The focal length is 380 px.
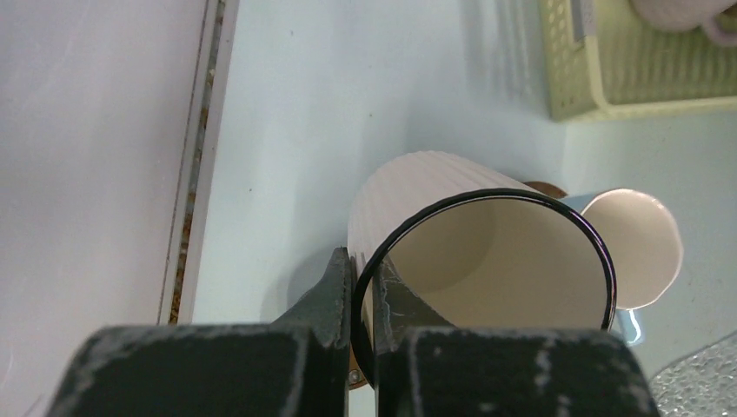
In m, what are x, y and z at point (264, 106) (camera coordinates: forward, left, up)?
(0.364, 0.104, 0.100)

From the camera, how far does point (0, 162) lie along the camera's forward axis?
190 millimetres

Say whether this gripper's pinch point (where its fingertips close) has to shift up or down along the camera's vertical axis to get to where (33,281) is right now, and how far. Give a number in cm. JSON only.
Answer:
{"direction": "down", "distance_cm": 2.5}

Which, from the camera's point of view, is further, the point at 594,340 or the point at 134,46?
the point at 134,46

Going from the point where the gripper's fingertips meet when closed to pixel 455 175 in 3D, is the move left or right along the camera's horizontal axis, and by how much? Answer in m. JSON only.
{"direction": "right", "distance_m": 0.030}

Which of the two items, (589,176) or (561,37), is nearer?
(561,37)

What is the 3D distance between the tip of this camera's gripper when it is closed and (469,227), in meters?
0.055

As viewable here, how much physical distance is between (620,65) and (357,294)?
0.449 meters

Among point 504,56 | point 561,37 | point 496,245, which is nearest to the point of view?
point 496,245

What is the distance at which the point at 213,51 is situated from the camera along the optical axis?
1.250 feet

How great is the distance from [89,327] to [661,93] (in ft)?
1.933

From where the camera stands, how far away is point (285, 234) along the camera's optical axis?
1.190ft

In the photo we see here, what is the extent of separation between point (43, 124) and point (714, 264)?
613 mm

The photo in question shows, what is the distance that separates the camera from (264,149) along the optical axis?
363 millimetres

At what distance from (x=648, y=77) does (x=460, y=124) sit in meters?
0.220

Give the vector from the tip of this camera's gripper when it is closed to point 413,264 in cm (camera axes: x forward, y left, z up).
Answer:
(2.8, -2.2, -0.7)

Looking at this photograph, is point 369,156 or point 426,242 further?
point 369,156

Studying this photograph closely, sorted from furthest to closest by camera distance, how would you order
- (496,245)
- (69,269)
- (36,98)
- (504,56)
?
(504,56) → (69,269) → (36,98) → (496,245)

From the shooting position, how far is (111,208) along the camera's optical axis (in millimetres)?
289

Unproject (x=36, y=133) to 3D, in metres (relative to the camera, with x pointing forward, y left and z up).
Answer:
(0.208, 0.188, 0.042)

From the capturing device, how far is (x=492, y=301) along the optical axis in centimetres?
16.4

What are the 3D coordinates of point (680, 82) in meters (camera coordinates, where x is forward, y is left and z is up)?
(0.408, -0.342, 0.139)

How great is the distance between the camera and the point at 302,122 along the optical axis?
36.8 centimetres

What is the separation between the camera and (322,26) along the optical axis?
37.3 cm

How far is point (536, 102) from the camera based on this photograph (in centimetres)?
39.4

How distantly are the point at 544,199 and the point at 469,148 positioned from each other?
0.916 feet

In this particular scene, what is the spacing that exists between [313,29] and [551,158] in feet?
0.917
